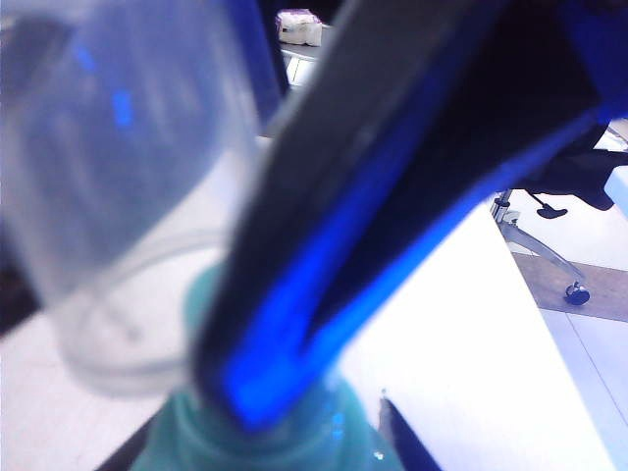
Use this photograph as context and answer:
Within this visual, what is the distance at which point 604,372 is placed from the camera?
107.0 cm

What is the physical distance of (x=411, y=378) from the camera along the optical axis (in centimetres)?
17.8

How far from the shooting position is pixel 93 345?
0.162 meters

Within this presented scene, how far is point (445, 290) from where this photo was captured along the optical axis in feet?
0.739

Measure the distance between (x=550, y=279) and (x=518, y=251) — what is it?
12.7cm

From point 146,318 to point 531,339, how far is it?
17.0 centimetres

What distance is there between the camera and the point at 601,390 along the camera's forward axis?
1023mm

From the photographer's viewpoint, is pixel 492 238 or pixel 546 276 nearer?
pixel 492 238

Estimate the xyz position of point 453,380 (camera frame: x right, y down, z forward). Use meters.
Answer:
(0.053, 0.058, 0.181)

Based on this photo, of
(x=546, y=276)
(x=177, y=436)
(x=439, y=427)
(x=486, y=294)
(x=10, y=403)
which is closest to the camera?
(x=177, y=436)

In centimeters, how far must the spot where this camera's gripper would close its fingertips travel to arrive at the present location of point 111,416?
8.0

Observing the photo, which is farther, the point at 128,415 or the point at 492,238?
the point at 492,238

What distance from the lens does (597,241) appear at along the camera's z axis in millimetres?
1507

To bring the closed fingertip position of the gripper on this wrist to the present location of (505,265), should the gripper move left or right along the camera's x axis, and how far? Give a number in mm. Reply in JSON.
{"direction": "right", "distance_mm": 113}

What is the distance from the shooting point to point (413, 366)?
0.600 ft

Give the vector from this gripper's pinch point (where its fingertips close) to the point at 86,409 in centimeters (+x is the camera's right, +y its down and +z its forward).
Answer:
(-6.7, 1.8, 5.0)

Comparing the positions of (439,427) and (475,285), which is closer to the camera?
(439,427)

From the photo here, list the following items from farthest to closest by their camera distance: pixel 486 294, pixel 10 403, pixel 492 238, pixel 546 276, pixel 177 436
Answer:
pixel 546 276, pixel 492 238, pixel 486 294, pixel 10 403, pixel 177 436

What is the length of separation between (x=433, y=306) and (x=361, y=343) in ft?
0.152

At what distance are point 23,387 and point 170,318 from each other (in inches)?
2.01

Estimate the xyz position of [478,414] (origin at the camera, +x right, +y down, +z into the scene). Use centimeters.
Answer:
(5.9, 6.7, 17.0)

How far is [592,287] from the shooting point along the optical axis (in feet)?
4.342

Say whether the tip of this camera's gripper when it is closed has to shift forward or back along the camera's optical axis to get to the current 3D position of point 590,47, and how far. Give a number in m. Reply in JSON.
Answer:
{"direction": "back", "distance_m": 0.027}

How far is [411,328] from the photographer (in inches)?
7.89

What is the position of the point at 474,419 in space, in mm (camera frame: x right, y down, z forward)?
(57, 69, 168)

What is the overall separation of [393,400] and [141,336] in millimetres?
98

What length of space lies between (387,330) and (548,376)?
70 mm
